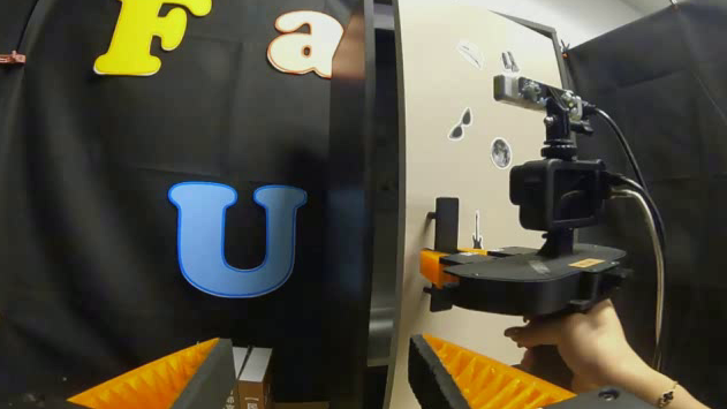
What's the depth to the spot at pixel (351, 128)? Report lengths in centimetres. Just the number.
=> 58.6
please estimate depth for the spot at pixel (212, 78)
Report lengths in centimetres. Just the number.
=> 81.4
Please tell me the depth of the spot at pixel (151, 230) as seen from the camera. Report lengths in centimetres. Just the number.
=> 74.2
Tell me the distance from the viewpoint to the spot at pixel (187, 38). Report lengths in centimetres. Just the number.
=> 78.0
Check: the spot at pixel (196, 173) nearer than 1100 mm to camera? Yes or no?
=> yes
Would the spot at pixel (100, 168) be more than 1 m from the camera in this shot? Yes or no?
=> no
